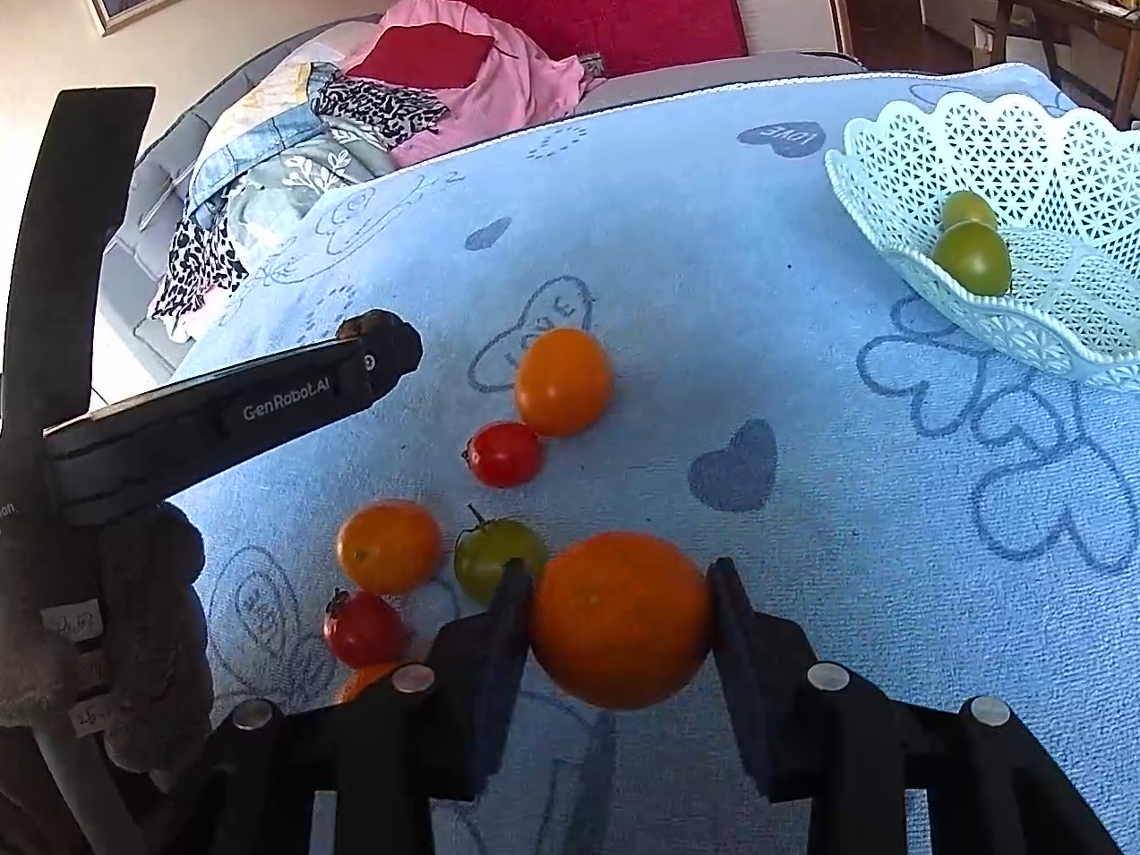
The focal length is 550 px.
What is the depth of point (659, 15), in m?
2.282
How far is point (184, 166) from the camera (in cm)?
119.2
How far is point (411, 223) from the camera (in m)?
0.397
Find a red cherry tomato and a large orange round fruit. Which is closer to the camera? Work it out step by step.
Red cherry tomato: pixel (504, 454), depth ≈ 19.8 cm
Large orange round fruit: pixel (390, 543), depth ≈ 16.8 cm
Compare the depths: 16.8 < 19.8
Closer: large orange round fruit
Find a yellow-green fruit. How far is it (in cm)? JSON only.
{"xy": [972, 252], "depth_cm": 17.0}
